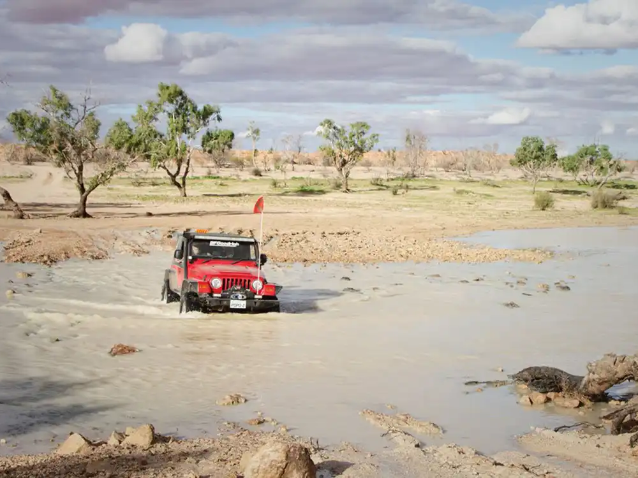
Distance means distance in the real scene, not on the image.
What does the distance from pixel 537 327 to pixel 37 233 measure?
18.0 m

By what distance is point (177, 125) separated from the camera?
50.9 m

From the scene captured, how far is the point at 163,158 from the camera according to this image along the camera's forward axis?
162ft

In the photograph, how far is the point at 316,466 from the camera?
24.5 ft

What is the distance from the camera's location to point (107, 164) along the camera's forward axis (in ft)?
123

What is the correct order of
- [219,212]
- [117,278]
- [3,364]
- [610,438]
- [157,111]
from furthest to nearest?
[157,111], [219,212], [117,278], [3,364], [610,438]

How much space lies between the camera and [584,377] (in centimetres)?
992

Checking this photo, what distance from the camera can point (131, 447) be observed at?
7.63 metres

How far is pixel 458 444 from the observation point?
862 centimetres

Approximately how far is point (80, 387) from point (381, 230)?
23.5 m

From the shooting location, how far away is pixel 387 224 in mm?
35591

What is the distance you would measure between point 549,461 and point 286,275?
13845 mm

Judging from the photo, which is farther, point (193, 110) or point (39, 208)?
point (193, 110)

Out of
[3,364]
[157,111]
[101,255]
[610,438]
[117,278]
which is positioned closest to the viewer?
[610,438]

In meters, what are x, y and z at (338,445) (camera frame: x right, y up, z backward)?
(0.21, -2.20, -8.38)

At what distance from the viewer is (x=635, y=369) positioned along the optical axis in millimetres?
8896

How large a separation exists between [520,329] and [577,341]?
1290 mm

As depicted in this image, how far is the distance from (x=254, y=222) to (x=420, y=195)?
26.1 meters

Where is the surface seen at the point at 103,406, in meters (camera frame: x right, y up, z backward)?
(-2.61, -2.04, -9.55)

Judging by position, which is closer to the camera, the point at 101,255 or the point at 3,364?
the point at 3,364

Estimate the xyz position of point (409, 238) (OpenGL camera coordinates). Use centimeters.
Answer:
(349, 1, -3016)

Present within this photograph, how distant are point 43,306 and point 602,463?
1167cm

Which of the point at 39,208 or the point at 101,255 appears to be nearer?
the point at 101,255
